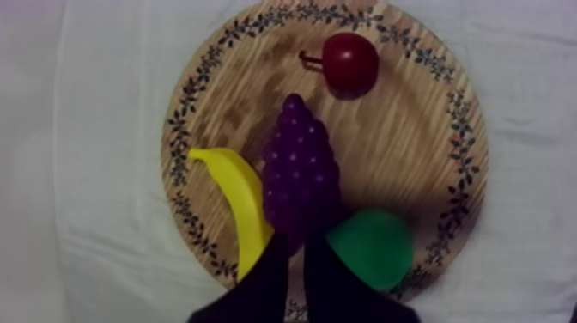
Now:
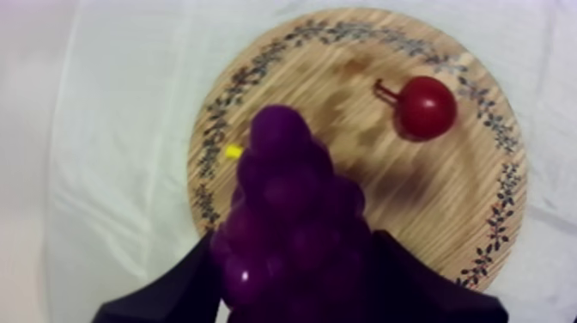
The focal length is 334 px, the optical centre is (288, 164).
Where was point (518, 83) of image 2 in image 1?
[440, 15]
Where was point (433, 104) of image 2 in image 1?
[349, 54]
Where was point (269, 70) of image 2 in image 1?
[211, 74]
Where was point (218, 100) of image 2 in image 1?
[176, 112]
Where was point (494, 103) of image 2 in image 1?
[419, 39]
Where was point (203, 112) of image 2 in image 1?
[166, 126]
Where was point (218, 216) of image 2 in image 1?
[197, 218]
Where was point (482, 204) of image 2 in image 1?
[439, 140]
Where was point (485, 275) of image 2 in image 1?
[467, 213]
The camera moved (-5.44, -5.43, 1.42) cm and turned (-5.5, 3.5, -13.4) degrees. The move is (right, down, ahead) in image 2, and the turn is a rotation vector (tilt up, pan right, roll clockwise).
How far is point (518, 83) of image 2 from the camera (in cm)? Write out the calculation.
Match in image 1: (440, 15)
Lens distortion: too large to triangulate
Depth ~ 24.7 cm
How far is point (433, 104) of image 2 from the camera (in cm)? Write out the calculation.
Match in image 1: (349, 54)
Lens distortion: too large to triangulate
Depth ~ 22.9 cm
